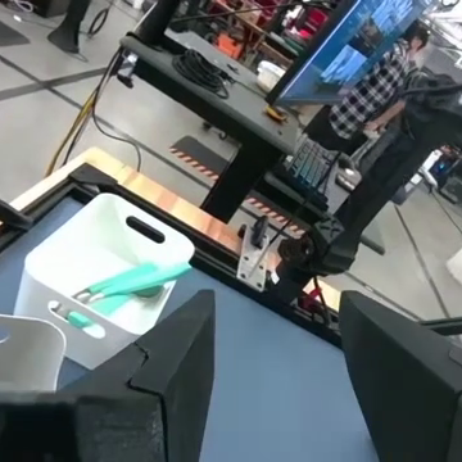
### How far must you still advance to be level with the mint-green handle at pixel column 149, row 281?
~348 millimeters.

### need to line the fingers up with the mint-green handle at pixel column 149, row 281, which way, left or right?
Left.

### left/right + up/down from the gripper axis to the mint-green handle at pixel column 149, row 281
Left 122 millimeters; down 165 millimeters.

